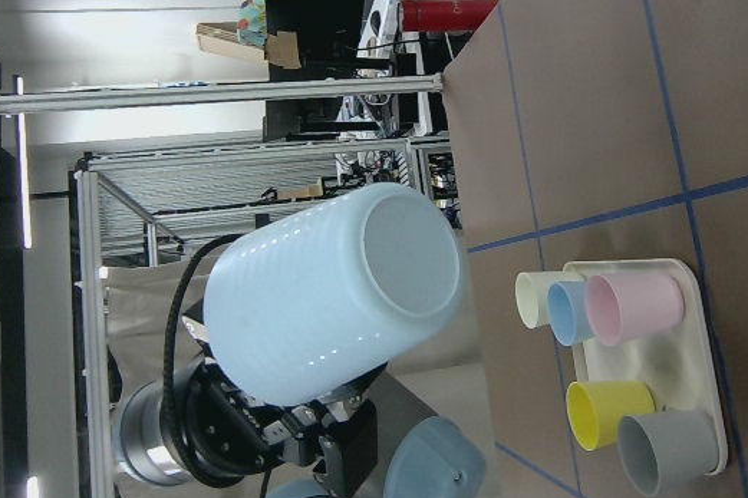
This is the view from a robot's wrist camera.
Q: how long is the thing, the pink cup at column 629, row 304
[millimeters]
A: about 103 millimetres
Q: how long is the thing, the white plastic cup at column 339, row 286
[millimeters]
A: about 111 millimetres
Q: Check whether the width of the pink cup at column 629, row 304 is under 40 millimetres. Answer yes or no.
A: no
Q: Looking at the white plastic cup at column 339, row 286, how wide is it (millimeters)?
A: about 68 millimetres
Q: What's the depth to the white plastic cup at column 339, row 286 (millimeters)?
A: about 239 millimetres
